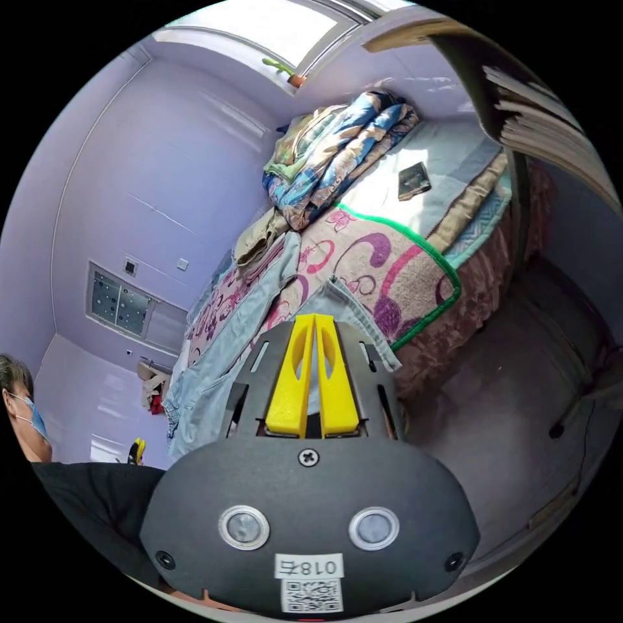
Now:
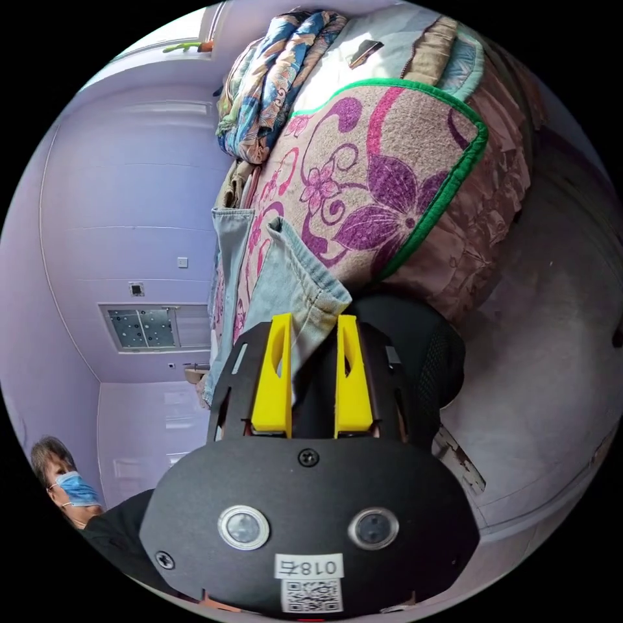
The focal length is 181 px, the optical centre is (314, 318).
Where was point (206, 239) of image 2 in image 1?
[212, 254]
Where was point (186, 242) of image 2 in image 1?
[194, 248]
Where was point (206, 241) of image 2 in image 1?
[212, 255]
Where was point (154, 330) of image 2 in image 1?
[128, 312]
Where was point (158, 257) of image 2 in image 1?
[164, 248]
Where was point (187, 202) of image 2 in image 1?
[212, 213]
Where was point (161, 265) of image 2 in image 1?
[163, 257]
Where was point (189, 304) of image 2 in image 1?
[171, 304]
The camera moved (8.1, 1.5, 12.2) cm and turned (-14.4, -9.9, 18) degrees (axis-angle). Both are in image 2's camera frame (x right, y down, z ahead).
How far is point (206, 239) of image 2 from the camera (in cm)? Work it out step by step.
In image 1: (212, 254)
Lens distortion: too large to triangulate
Depth by eye ≈ 149.6 cm
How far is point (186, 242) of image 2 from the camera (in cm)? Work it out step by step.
In image 1: (194, 248)
Lens distortion: too large to triangulate
Depth by eye ≈ 141.9 cm
